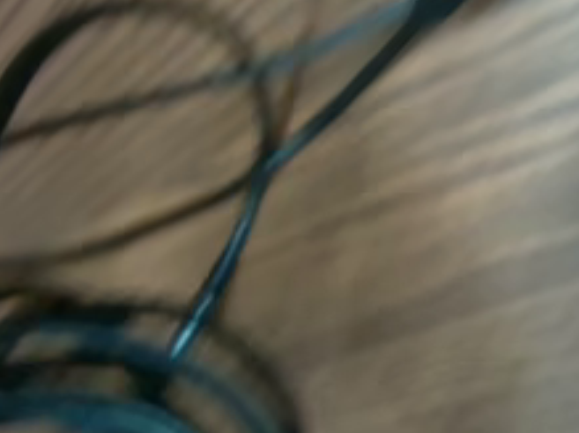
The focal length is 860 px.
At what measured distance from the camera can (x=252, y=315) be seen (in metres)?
0.318

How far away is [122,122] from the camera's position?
33.2 centimetres

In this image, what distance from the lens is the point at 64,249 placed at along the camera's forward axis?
363 millimetres

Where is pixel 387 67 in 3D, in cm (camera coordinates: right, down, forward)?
(3.1, -4.6, 26.8)

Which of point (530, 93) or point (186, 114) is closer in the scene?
point (530, 93)

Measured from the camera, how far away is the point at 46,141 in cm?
35.6

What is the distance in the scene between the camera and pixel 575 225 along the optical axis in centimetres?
24.3

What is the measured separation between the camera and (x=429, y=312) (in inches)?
10.87

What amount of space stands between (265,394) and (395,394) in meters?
0.054

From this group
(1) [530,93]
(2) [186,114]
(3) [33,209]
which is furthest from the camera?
(3) [33,209]

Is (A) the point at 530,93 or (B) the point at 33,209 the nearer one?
(A) the point at 530,93

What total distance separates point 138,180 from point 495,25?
0.151 meters

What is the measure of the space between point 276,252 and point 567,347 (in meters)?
0.107

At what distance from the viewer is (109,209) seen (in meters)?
0.345

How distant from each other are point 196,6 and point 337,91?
60 mm

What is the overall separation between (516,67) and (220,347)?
0.507 ft

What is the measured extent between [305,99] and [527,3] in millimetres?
81

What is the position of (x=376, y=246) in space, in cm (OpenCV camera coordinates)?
(2.9, 1.0, 28.2)

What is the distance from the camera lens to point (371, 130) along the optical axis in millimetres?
275

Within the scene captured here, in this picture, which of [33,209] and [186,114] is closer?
[186,114]

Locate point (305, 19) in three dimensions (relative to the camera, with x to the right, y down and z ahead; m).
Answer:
(0.006, -0.063, 0.280)

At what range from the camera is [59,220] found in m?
0.362

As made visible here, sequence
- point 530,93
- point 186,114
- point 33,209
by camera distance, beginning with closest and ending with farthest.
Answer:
point 530,93
point 186,114
point 33,209
